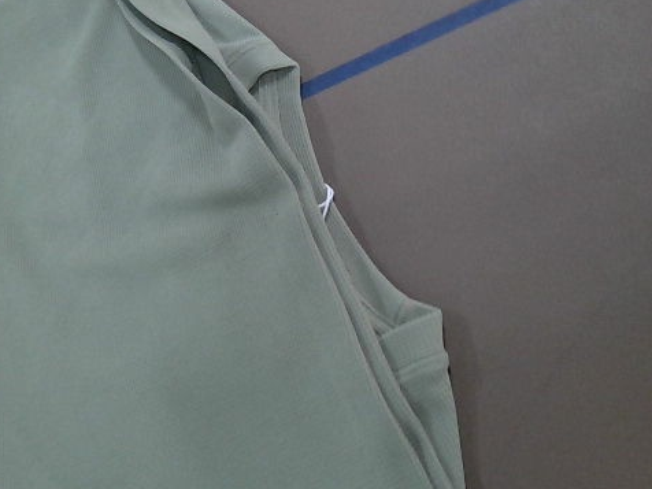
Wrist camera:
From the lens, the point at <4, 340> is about 15.2 inches away.
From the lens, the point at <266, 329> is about 12.8 inches away.
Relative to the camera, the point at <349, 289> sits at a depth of 12.3 inches.
